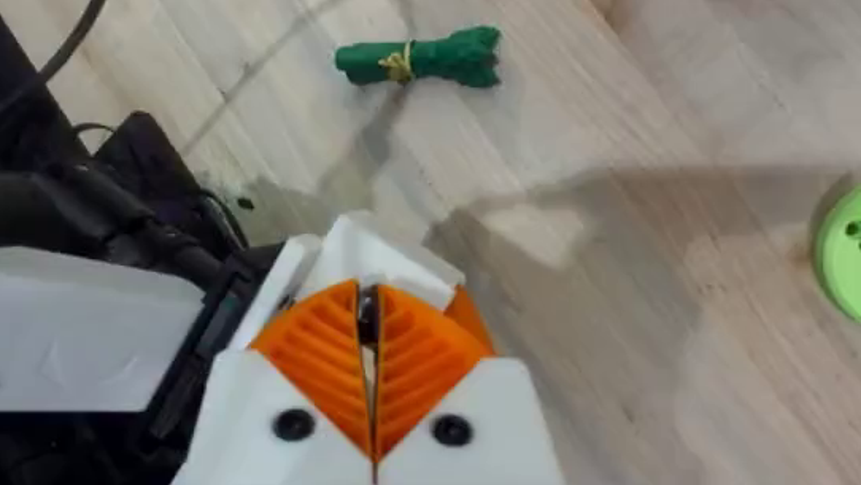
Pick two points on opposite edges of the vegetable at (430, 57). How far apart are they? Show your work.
True size: about 10.1 cm
Edge pixels: (334, 57), (498, 57)
Size in pixels = 498 - 334 = 164 px
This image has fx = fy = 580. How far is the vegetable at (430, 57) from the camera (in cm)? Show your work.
Distance = focal length * true size / size in pixels = 580 * 10.1 / 164 = 35.7 cm
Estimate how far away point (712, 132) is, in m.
0.327
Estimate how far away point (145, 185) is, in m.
0.452
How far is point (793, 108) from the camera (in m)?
0.313
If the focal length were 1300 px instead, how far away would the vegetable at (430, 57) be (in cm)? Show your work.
Distance = focal length * true size / size in pixels = 1300 * 10.1 / 164 = 80.1 cm
